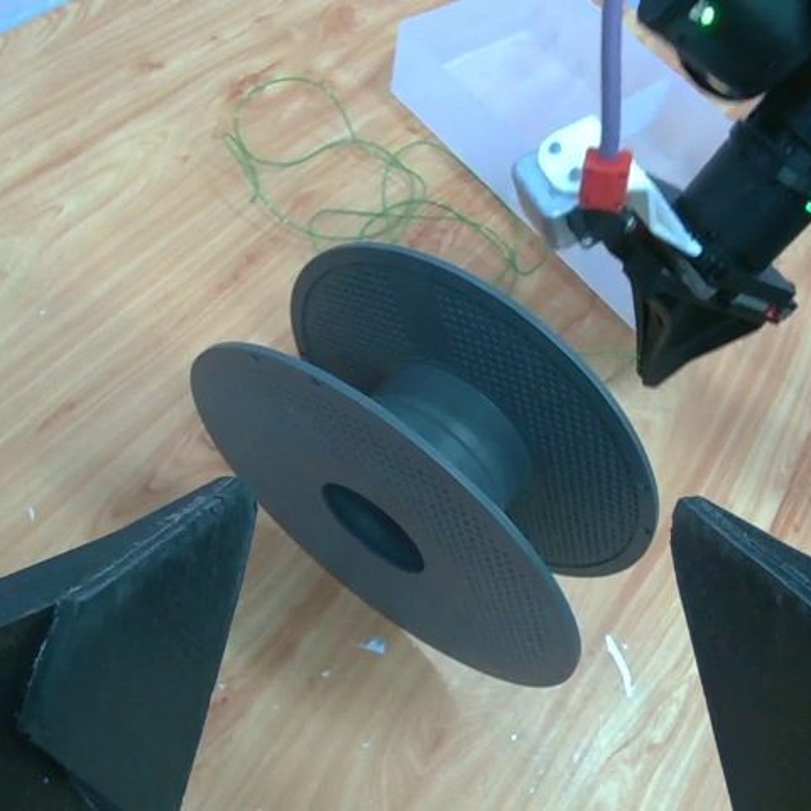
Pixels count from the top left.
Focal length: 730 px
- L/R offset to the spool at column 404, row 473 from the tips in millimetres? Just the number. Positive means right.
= -20
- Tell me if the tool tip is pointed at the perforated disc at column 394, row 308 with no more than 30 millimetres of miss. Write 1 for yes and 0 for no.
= 0
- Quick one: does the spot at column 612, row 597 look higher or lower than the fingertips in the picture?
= lower
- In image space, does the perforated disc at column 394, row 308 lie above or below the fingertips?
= above
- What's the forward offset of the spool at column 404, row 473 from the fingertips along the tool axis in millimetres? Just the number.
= 57
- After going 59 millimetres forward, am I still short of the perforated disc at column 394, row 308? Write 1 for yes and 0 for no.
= 1
